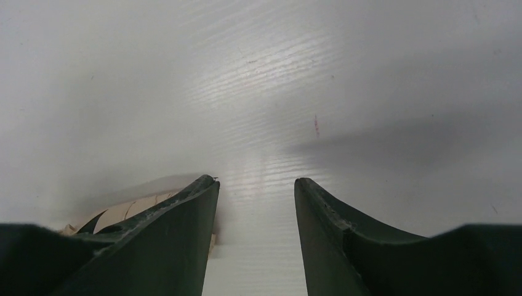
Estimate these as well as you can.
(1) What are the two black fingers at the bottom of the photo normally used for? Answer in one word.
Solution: Gripping
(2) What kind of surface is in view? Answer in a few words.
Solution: A plain, smooth grey surface
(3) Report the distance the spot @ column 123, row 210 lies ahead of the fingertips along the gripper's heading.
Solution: Along the tool axis, the spot @ column 123, row 210 sits beyond the tool tip by 0.034 m.
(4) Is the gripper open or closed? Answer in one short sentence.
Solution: The gripper is open.
